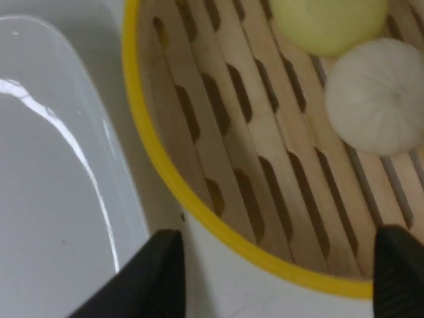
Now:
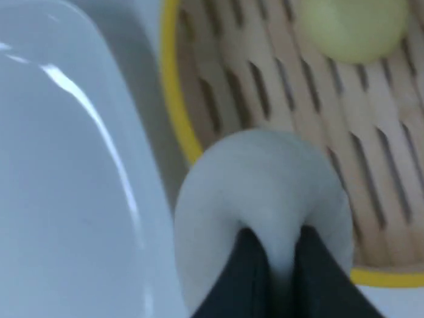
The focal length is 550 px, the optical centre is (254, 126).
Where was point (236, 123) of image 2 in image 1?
[216, 129]
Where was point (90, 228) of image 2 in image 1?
[74, 250]
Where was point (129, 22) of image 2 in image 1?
[109, 35]
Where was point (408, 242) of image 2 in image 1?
hidden
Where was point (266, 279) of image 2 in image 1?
on the gripper
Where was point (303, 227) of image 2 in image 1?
on the gripper
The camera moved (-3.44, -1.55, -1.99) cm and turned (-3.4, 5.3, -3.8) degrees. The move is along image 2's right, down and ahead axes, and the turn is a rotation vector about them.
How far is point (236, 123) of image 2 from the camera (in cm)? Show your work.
Same point in image 1: (216, 129)
Lens distortion: small
Corrected for the turn = (216, 129) rotated by (3.4, -5.3, 3.8) degrees = (165, 92)
Parallax in x = 165 - 236 = -71 px
Pixels from centre = 165 - 254 = -89 px
Depth = (focal length * move right - pixels from centre * move ahead) / parallax = (550 * (-3.44) - (-89) * (-1.99)) / (-71) = (-1892 - 177.11) / (-71) = -2069.11 / (-71) = 29.1 cm
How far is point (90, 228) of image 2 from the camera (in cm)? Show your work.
Same point in image 1: (74, 250)
Lens distortion: small
Corrected for the turn = (74, 250) rotated by (3.4, -5.3, 3.8) degrees = (11, 206)
Parallax in x = 11 - 90 = -79 px
Pixels from centre = 11 - 254 = -243 px
Depth = (focal length * move right - pixels from centre * move ahead) / parallax = (550 * (-3.44) - (-243) * (-1.99)) / (-79) = (-1892 - 483.57) / (-79) = -2375.57 / (-79) = 30.1 cm
